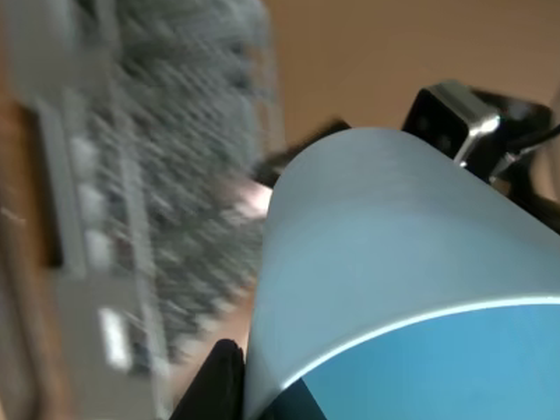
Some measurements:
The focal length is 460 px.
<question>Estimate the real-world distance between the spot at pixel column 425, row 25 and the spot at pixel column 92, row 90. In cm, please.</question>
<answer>70.9 centimeters.</answer>
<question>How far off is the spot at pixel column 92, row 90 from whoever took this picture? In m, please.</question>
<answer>0.348 meters.</answer>
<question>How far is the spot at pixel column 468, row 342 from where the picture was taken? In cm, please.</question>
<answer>11.9 centimeters.</answer>
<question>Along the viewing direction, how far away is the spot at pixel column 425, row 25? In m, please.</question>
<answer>0.863 meters.</answer>
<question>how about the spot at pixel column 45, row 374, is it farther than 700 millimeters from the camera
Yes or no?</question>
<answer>No.</answer>
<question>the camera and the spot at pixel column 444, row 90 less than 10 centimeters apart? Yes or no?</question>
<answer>No.</answer>
